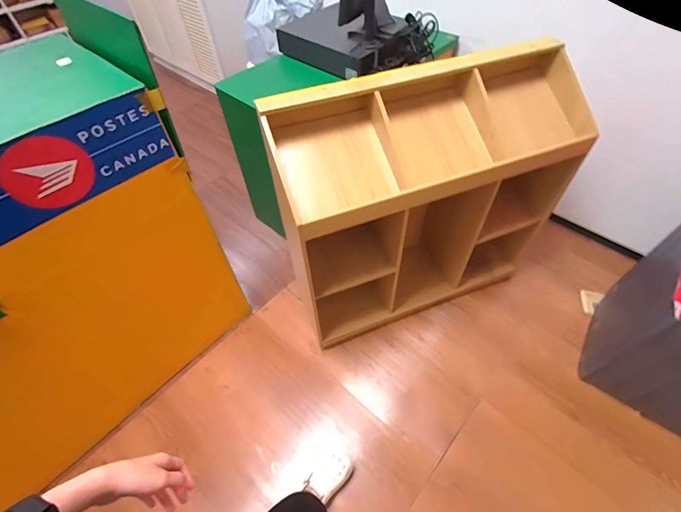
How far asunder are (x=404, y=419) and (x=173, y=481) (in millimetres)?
986

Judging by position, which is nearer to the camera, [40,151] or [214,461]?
[40,151]

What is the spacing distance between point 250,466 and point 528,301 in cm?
126.2

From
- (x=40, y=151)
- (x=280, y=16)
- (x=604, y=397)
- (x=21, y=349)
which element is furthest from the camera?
(x=280, y=16)

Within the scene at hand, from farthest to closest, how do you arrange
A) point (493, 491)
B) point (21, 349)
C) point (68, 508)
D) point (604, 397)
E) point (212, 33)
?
1. point (212, 33)
2. point (604, 397)
3. point (493, 491)
4. point (21, 349)
5. point (68, 508)

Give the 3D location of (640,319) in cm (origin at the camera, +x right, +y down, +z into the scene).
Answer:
(97.3, 20.6, 110.7)

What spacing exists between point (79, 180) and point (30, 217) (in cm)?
11.9

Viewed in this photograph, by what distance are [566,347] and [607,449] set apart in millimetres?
357

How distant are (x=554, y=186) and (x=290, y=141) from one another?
885 mm

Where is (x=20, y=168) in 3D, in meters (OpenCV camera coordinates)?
(-0.613, -0.167, 0.654)

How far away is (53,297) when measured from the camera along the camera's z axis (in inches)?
34.03

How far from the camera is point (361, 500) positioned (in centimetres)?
108.8

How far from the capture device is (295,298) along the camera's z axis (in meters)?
1.548

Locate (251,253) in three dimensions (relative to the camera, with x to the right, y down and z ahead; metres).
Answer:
(-0.462, -0.013, 1.777)

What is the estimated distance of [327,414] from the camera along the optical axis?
1.253 meters

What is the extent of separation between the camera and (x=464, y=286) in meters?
1.530

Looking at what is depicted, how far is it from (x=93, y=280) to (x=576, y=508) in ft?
5.073

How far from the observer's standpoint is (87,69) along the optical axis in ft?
2.685

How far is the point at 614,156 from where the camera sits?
202.5 cm

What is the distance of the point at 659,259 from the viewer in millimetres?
1192

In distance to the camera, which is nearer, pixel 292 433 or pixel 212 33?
pixel 292 433

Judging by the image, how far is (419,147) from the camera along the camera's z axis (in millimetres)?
1012

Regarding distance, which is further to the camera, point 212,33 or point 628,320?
point 212,33
